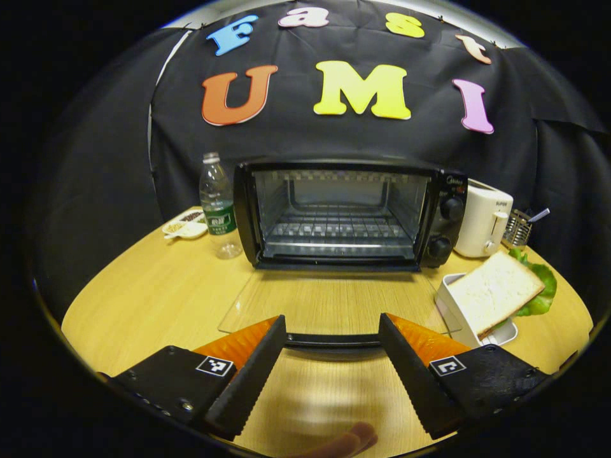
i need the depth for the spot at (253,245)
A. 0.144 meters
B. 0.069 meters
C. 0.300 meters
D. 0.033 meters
C
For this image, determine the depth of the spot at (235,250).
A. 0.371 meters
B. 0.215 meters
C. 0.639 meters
A
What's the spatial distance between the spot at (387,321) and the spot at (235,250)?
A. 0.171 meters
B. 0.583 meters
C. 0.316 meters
C
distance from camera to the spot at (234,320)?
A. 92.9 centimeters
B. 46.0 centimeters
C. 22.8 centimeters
C
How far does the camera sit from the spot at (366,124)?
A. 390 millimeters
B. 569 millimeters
B
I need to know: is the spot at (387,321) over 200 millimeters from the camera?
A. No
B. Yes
A
